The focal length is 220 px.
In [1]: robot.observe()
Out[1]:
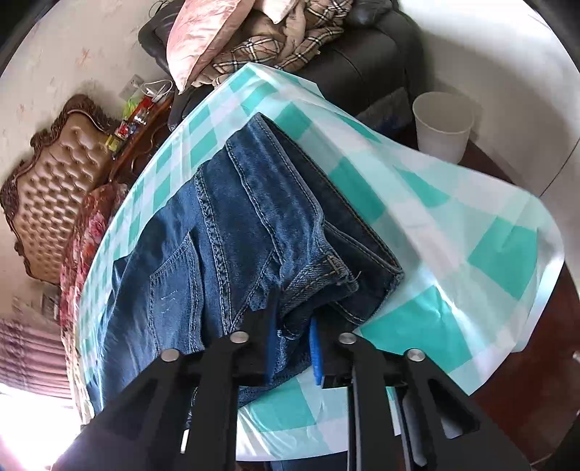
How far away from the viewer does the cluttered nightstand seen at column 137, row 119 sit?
Roughly 846 mm.

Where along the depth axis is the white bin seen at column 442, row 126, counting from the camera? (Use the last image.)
Roughly 607 mm.

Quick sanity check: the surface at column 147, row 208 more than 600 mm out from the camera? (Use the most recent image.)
No.

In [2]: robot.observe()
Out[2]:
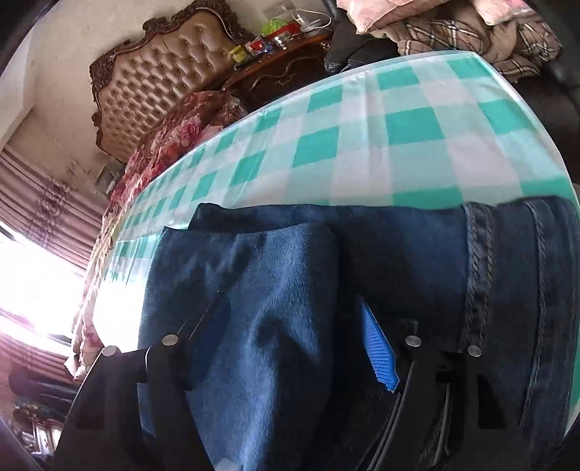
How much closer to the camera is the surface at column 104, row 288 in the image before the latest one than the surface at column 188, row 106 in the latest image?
641 mm.

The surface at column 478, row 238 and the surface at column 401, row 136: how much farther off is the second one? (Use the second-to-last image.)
Roughly 608 mm.

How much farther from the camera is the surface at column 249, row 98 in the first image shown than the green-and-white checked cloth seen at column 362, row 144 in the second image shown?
75 mm.

